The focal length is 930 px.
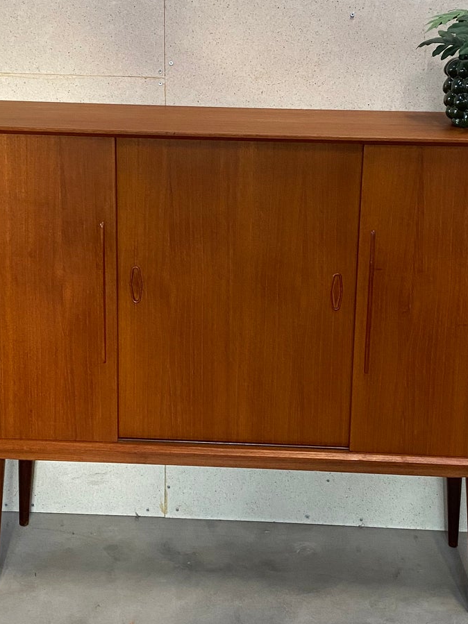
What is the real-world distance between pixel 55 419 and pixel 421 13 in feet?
4.42

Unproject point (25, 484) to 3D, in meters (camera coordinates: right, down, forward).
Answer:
(-0.59, 0.48, 2.66)

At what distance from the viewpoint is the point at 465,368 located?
82.9 inches

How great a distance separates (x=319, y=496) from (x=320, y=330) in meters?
0.77

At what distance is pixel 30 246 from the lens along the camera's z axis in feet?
6.78

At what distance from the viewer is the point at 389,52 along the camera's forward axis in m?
2.32

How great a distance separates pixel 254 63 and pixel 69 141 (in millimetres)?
607

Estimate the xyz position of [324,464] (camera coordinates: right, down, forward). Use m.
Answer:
(0.21, 0.35, 2.20)

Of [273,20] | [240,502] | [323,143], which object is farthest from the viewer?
[240,502]

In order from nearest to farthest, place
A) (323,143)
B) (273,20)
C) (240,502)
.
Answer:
(323,143)
(273,20)
(240,502)

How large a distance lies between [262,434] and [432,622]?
2.12 ft

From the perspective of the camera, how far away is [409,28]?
90.6 inches

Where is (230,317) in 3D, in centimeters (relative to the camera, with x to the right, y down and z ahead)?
(-1, 1, 210)

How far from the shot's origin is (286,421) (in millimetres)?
2181

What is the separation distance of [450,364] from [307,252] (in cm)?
41

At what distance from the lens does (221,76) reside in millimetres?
2356

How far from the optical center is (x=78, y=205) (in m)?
2.03

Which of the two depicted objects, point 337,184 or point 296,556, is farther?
point 296,556

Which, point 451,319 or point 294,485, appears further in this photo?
point 294,485

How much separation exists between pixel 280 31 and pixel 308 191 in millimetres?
556

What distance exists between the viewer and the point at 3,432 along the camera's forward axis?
223cm

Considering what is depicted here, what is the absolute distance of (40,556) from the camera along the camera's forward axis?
256 cm
